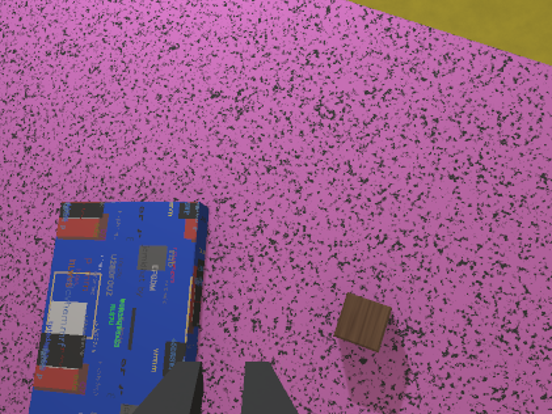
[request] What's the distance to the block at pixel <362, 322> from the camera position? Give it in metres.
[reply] 0.330
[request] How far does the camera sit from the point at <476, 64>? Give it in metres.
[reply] 0.387
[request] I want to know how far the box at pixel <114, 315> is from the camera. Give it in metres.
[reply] 0.375
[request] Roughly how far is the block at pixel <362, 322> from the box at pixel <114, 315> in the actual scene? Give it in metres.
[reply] 0.182
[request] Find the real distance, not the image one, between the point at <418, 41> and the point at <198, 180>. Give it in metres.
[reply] 0.207
